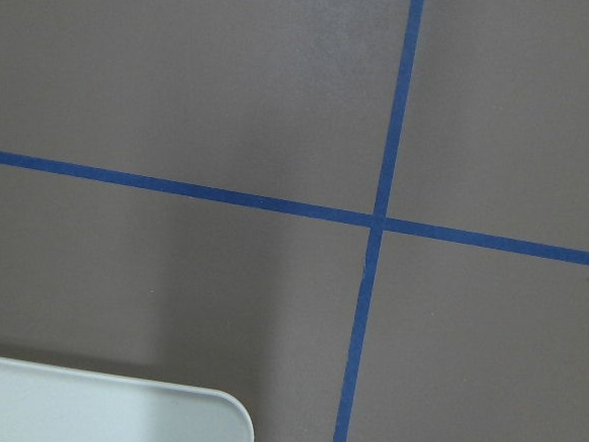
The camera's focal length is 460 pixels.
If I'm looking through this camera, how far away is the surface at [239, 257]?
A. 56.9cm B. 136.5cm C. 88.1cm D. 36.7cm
D
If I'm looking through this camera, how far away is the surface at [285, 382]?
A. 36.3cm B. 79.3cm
A
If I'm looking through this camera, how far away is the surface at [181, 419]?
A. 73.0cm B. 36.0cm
B
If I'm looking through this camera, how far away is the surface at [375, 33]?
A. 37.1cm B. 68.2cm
A
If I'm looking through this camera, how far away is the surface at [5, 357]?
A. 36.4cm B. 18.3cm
A
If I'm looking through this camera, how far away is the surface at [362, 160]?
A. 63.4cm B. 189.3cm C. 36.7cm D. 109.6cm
C
